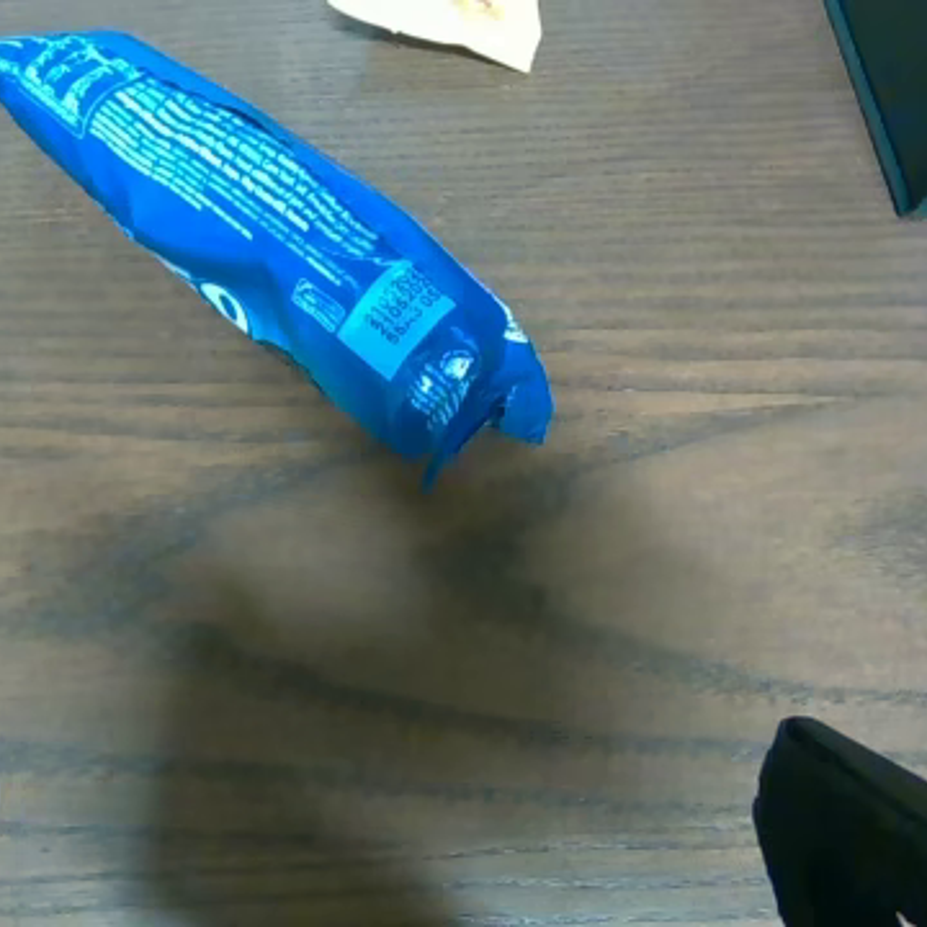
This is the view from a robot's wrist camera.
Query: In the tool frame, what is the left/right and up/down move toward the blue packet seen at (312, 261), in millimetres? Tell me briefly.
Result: Move the gripper 12mm left and 30mm up.
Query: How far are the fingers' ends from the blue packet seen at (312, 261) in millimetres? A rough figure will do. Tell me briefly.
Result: That's about 123mm.
